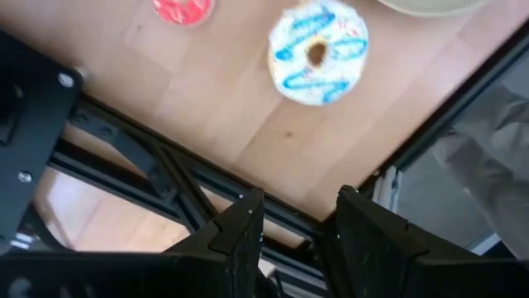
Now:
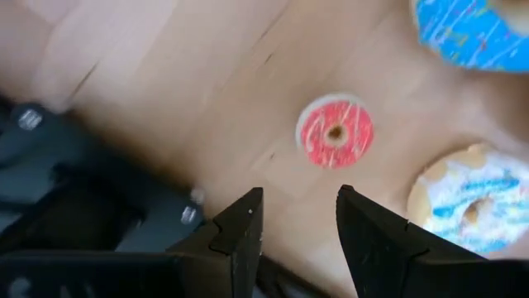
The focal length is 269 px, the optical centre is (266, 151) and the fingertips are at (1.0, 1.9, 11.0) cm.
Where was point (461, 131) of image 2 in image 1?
out of view
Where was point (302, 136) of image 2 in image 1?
out of view
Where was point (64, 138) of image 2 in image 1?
out of view
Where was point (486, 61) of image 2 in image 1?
out of view
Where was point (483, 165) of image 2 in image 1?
[306, 4]
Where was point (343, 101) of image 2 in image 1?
out of view
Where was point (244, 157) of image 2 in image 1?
[113, 30]
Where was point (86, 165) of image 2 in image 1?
out of view
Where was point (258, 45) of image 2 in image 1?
out of view
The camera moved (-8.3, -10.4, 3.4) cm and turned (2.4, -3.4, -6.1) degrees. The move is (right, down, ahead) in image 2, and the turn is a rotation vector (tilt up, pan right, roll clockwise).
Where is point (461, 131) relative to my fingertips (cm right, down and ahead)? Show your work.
Match in image 1: out of view, so can't triangulate
Depth by eye ≈ 18.2 cm
Right of the camera ≈ 13.4 cm
Down from the camera ≈ -1.4 cm
Offset = (right, down, depth) - fingertips = (13.4, -1.4, 18.2) - (1.0, 1.9, 11.0) = (12.4, -3.3, 7.2) cm
Is that point where the fingertips would close? no
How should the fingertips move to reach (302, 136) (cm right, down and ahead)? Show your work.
Match in image 1: out of view, so can't triangulate
Depth by eye ≈ 16.4 cm
Right of the camera = (x - centre x) * depth / focal length = (302 - 266) * 16.4 / 269 = 2.2 cm
Down from the camera = (y - centre y) * depth / focal length = (136 - 151) * 16.4 / 269 = -0.9 cm
Offset = (right, down, depth) - fingertips = (2.2, -0.9, 16.4) - (1.0, 1.9, 11.0) = (1.2, -2.8, 5.4) cm
Is that point where the fingertips would close? no
